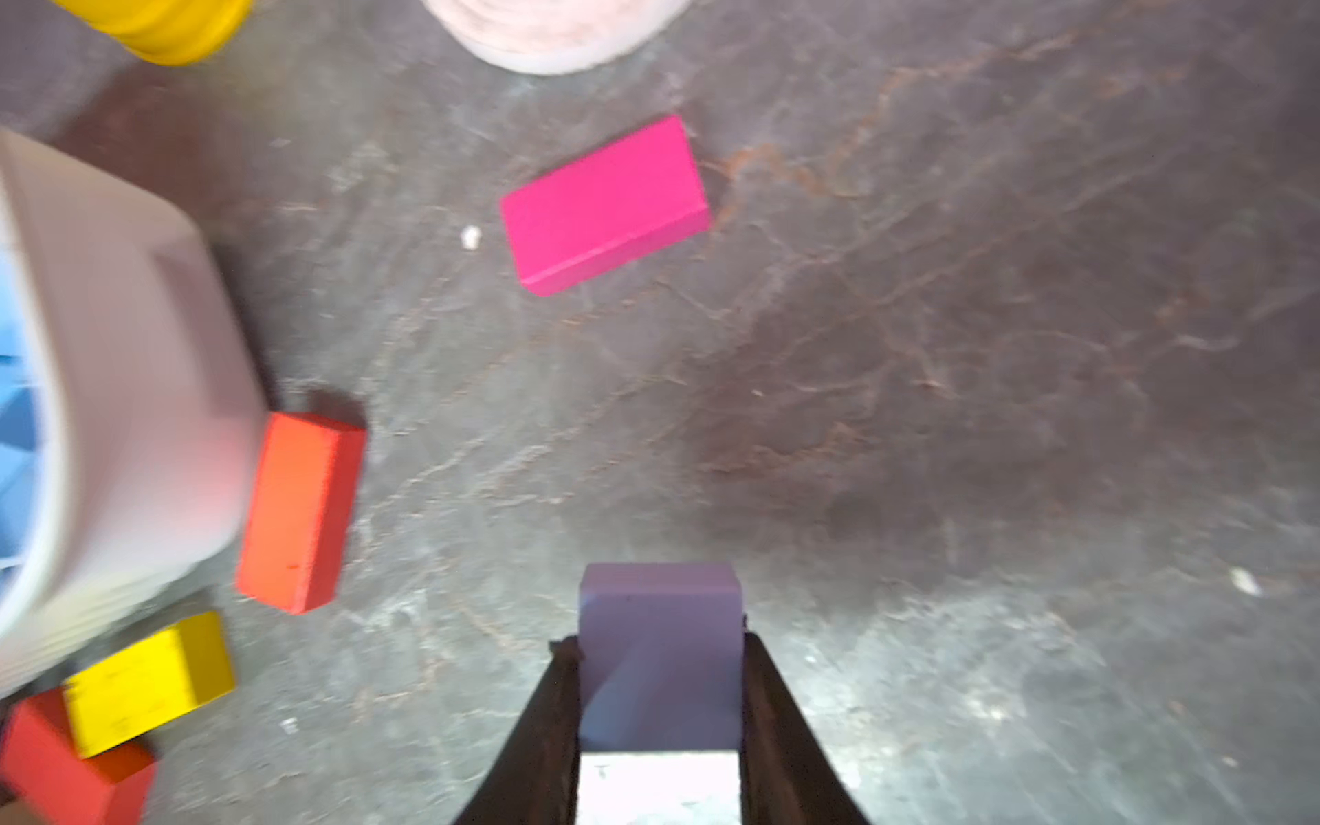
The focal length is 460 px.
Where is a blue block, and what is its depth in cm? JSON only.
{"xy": [657, 614], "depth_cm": 8.5}
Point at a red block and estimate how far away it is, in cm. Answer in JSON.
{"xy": [304, 493], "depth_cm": 15.7}
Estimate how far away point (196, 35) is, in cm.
18.9
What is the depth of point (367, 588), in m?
0.17
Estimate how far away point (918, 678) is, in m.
0.12
